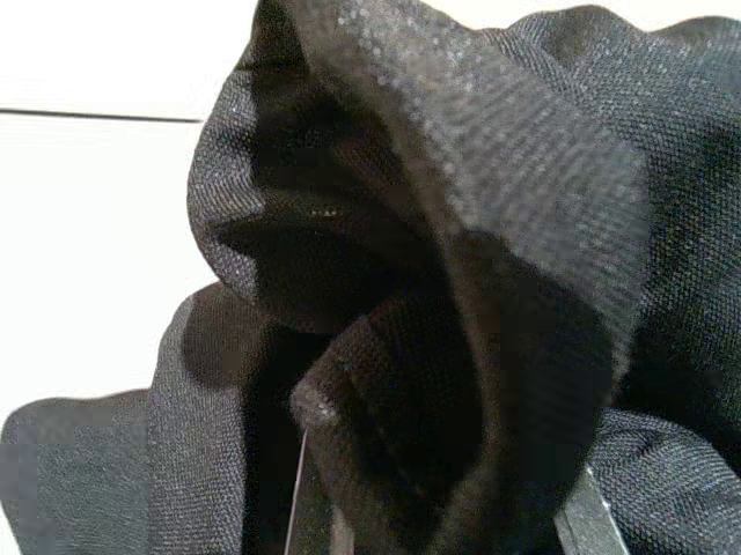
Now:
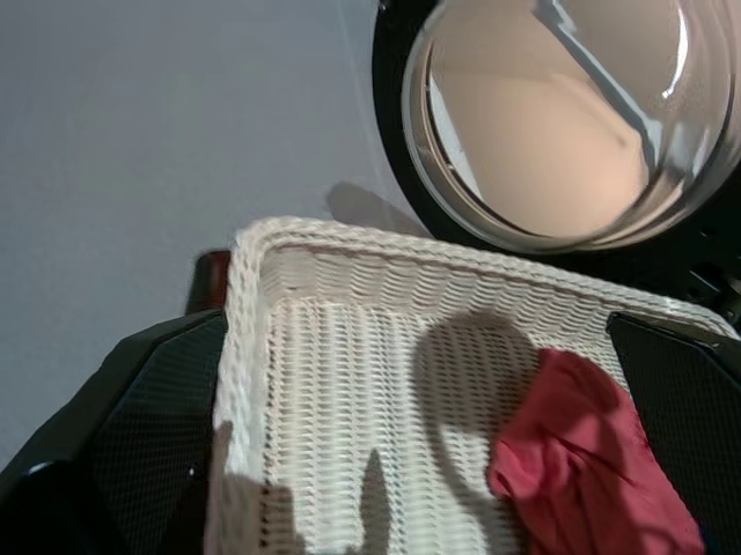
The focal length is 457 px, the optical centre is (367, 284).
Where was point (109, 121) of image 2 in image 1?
out of view
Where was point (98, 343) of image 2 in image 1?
out of view
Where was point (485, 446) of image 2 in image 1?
out of view
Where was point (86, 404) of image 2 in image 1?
on the gripper
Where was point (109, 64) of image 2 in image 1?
out of view
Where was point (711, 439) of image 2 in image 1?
on the gripper
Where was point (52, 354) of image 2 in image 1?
out of view
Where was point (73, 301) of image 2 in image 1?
out of view
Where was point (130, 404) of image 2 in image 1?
on the gripper
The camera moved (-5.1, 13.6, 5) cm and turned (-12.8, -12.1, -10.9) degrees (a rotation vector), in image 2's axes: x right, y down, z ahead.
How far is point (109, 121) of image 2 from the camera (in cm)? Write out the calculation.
Match in image 1: out of view, so can't triangulate
Estimated depth ≈ 74.1 cm
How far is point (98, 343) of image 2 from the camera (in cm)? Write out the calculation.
Match in image 1: out of view, so can't triangulate
Estimated depth ≈ 54.5 cm
